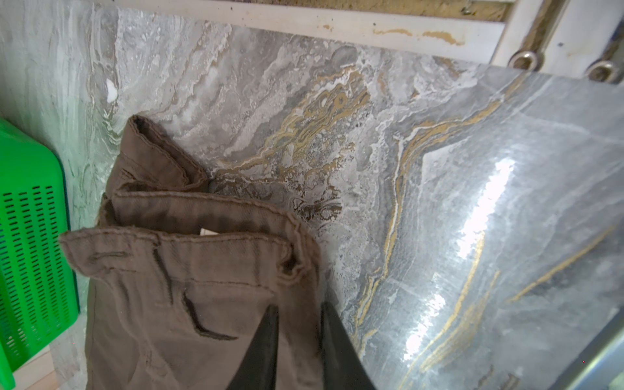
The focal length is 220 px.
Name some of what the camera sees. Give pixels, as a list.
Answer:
- waistband (188, 236)

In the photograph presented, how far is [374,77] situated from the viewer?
0.121m

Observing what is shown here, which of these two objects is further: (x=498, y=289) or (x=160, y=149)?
(x=160, y=149)

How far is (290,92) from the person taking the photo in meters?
0.143

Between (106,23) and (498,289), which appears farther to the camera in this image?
(106,23)

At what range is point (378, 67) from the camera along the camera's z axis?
11.9cm

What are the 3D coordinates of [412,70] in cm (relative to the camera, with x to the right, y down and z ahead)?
(6.0, -5.9, 11.3)

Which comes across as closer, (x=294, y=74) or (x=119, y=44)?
(x=294, y=74)

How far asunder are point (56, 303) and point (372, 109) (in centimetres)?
50.7

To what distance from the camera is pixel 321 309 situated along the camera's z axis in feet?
0.341

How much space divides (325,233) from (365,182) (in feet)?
0.145

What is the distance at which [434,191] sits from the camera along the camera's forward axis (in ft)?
0.399

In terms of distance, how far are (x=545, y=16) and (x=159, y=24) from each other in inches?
9.38

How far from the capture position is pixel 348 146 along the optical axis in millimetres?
135

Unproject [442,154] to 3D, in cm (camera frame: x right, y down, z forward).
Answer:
(7.7, -1.8, 11.6)

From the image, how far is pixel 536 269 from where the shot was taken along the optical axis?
11.1 cm

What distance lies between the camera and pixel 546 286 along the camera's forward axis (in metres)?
0.111

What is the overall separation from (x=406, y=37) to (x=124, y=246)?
0.214 m
